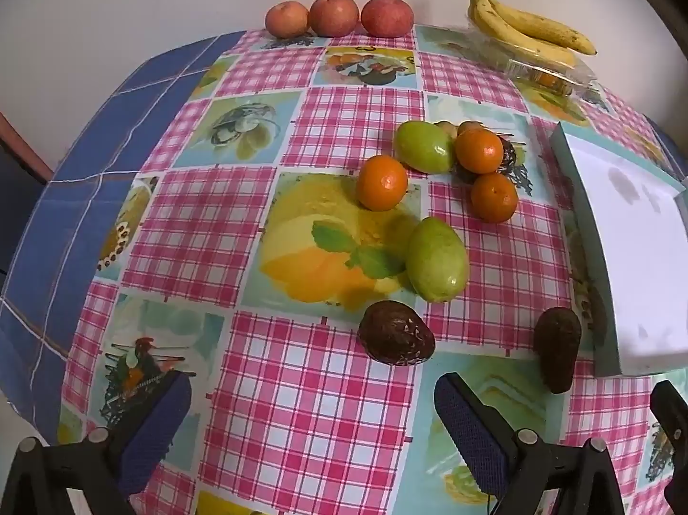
Input: Hey, how wide's the wrinkled dark brown avocado at column 394, row 335? In inches, please. Number only.
Output: 1.4
Input: I'm trying to figure out if the orange at column 381, row 188 or the wrinkled dark brown avocado at column 394, row 335 is closer to the camera. Which?
Output: wrinkled dark brown avocado
Input: What's the range from the camera to the green fruit at column 437, row 255? In inches, please. Number only.
Output: 6.0
Input: Not the pixel distance, the real one: how far is the orange at column 381, row 188 from the wrinkled dark brown avocado at column 394, row 335? In inches, please. Number only.
Output: 3.7
